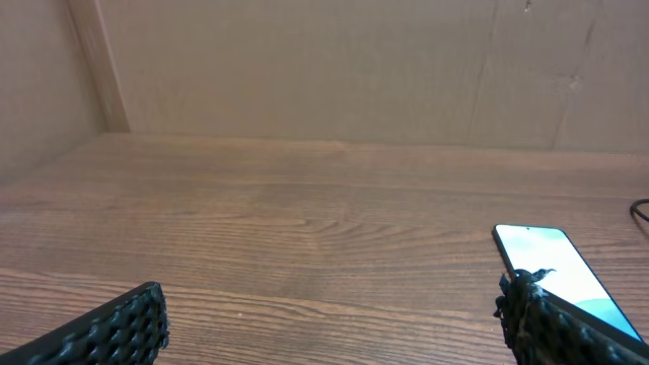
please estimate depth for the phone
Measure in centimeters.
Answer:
approx. 34.7 centimeters
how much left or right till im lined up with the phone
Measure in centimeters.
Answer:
22.6 centimeters to the right
